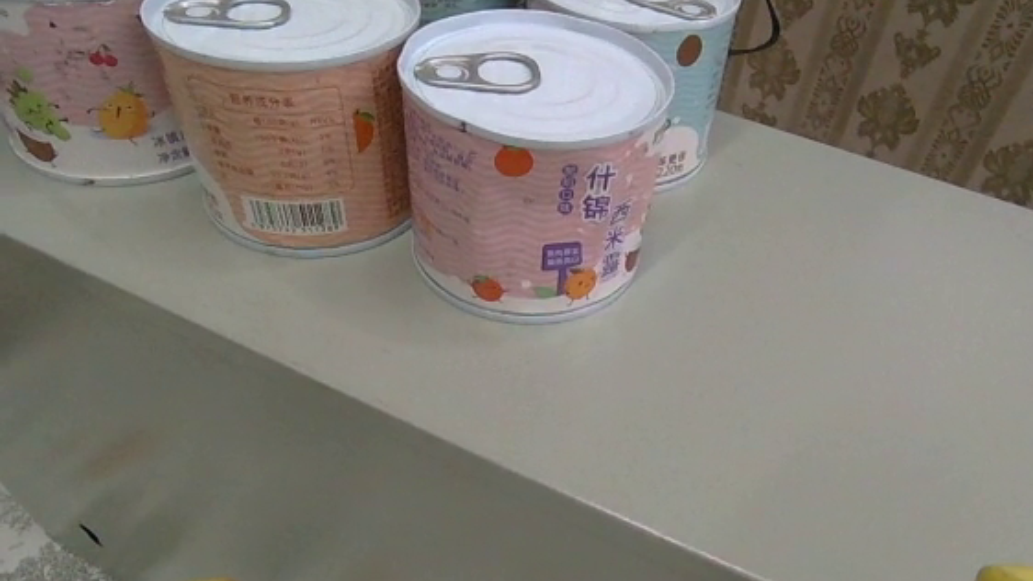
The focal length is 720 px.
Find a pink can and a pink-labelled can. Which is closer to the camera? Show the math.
Pink can: at (83, 102), depth ≈ 21.7 cm
Pink-labelled can: at (533, 107), depth ≈ 18.4 cm
Comparison: 18.4 < 21.7
Closer to the camera: pink-labelled can
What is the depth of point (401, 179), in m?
0.223
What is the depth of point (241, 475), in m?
0.258
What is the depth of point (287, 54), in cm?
18.9
